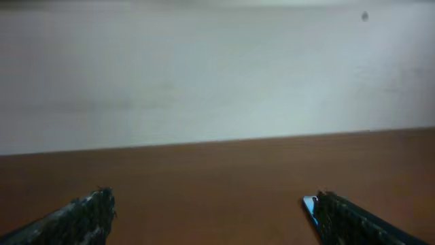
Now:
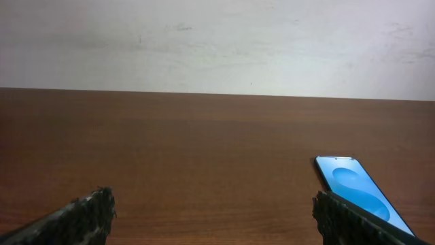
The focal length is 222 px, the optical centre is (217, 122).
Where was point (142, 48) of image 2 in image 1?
[131, 106]
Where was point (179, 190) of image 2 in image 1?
out of view
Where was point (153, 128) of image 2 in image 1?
[144, 183]
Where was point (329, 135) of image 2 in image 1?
[314, 173]
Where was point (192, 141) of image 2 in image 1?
[184, 193]
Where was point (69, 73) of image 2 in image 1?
[60, 134]
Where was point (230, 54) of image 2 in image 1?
[214, 104]
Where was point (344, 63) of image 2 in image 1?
[318, 103]
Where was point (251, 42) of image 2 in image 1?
[232, 92]
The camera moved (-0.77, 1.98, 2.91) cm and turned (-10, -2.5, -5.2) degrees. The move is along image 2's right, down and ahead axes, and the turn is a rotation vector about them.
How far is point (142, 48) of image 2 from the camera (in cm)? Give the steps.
In image 1: (131, 106)
Lens distortion: small
Without the rotation = (131, 106) rotated by (10, 2.5, 5.2) degrees = (143, 59)
Parallax in y = 59 − 48 = 11 px
Pixels from centre = 59 − 122 = -63 px
Depth = (focal length × move down − pixels from centre × move ahead) / parallax = (222 × 1.98 − (-63) × 2.91) / 11 = (439.56 − (-183.33)) / 11 = 622.89 / 11 = 56.6 cm
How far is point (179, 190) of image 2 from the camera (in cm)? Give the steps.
In image 1: out of view, so can't triangulate
Estimated depth ≈ 32.2 cm
